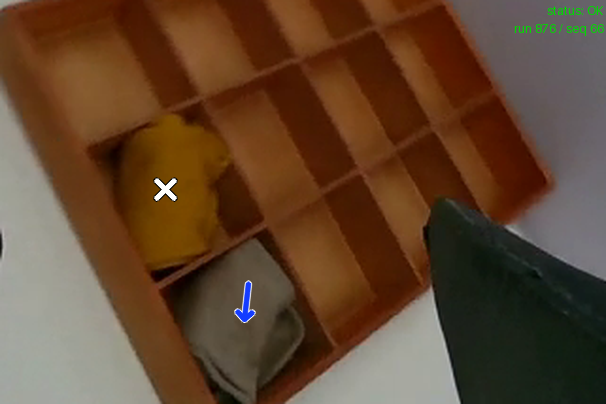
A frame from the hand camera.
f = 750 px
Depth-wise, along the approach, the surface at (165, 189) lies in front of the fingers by 16.0 cm.
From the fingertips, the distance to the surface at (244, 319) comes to 27.7 cm.
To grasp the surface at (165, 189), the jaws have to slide left.
